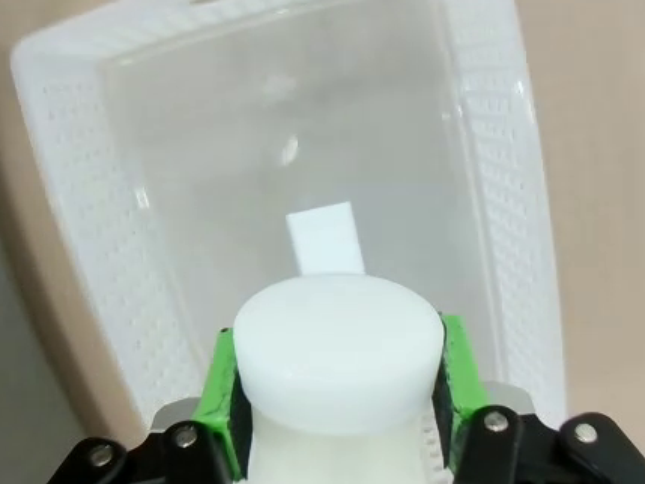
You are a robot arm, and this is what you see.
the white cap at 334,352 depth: 0.136 meters
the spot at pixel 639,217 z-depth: 0.306 meters
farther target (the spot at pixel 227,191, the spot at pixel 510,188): The spot at pixel 227,191
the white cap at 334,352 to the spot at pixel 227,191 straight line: 0.181 meters
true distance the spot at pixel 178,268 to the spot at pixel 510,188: 0.189 meters
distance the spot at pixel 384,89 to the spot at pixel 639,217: 0.183 meters
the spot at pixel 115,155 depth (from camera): 0.277 meters
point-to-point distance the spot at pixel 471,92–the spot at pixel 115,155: 0.195 meters
